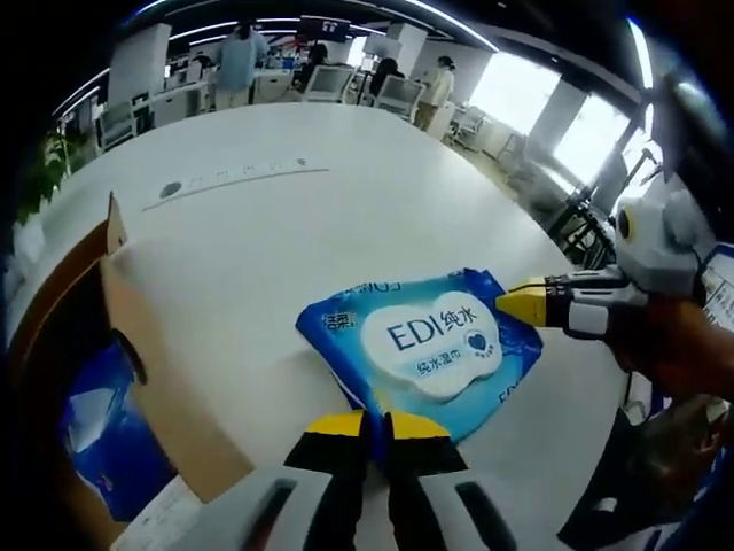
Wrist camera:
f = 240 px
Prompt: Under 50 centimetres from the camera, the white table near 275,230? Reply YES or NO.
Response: YES

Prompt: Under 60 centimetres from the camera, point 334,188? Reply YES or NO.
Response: YES

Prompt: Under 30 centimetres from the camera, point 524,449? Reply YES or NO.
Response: YES

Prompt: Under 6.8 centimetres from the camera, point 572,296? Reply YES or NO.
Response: NO

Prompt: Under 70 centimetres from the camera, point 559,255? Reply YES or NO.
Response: YES

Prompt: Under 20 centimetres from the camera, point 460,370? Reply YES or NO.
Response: YES

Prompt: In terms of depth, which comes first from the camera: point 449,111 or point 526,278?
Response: Point 526,278

